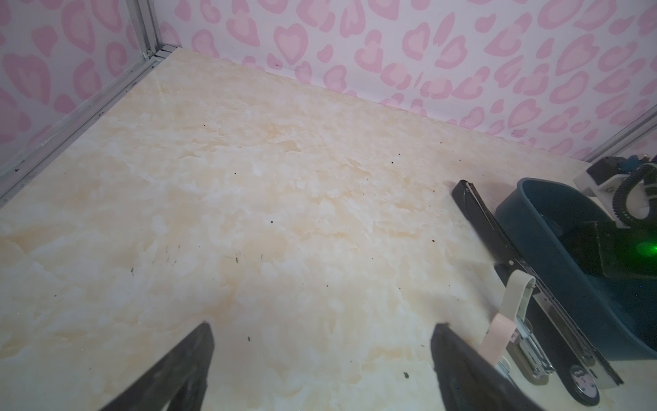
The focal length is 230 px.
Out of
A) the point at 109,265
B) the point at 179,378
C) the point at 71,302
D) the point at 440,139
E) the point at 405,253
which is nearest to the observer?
the point at 179,378

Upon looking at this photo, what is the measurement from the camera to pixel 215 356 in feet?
0.650

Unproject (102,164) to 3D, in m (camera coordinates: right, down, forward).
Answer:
(-0.266, -0.045, 0.280)

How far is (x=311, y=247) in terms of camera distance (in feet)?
0.924

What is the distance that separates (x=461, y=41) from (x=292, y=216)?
51.5 cm

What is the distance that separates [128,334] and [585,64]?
90.8 centimetres

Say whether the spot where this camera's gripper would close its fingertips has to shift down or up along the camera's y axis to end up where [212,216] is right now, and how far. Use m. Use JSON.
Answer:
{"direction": "up", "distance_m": 0.037}

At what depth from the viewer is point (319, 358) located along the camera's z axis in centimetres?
21.6

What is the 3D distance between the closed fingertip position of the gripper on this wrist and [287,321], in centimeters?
14.8

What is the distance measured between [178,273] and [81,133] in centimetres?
24.9

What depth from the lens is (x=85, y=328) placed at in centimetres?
18.8

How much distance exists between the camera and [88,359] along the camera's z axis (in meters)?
0.178

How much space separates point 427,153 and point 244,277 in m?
0.414

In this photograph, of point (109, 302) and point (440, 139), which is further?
point (440, 139)

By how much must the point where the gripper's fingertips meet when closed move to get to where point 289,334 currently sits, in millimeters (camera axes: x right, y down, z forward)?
(-28, 66, 127)

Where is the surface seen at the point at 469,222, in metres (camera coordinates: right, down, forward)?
(0.248, 0.027, 0.380)

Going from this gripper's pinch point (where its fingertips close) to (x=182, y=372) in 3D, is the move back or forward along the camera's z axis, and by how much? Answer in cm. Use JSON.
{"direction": "back", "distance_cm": 2.0}

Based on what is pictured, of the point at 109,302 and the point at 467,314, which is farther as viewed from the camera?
the point at 467,314

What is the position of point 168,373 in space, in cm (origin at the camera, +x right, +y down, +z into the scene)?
(-4.5, 4.7, 6.9)

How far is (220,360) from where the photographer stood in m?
0.197

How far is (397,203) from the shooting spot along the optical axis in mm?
364

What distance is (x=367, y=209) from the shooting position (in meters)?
0.341

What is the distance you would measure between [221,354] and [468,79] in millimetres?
682

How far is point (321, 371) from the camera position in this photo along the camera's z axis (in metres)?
0.210

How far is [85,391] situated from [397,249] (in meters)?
0.321

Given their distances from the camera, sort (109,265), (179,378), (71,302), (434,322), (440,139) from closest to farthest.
(179,378)
(71,302)
(109,265)
(434,322)
(440,139)

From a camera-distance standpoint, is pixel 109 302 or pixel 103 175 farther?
pixel 103 175
